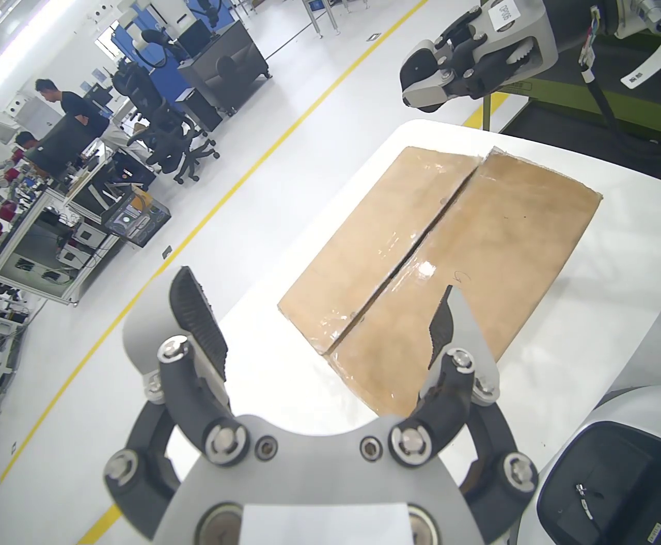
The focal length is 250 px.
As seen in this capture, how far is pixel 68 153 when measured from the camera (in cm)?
243.3

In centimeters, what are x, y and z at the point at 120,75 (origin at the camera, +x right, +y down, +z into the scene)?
(-181.2, -181.4, 203.6)

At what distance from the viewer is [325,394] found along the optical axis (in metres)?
0.431

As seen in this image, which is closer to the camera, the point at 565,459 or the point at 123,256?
the point at 565,459

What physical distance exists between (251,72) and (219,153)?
1235 millimetres

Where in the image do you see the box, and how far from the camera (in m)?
(490, 233), 0.250 m

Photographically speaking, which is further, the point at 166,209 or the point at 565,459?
the point at 166,209

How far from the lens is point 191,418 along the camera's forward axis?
6.4 centimetres

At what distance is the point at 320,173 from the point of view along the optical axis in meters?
1.730

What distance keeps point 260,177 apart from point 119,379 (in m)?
1.931

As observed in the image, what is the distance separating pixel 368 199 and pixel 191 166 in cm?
304.6

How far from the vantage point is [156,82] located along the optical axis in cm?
309.1

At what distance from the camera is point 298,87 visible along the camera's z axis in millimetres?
2615

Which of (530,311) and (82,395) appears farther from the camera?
(82,395)

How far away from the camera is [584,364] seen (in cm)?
29.1

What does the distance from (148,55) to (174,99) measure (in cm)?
55.6

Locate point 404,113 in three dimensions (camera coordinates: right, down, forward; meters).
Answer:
(0.565, -1.094, 1.620)

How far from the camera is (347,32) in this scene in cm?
276.6
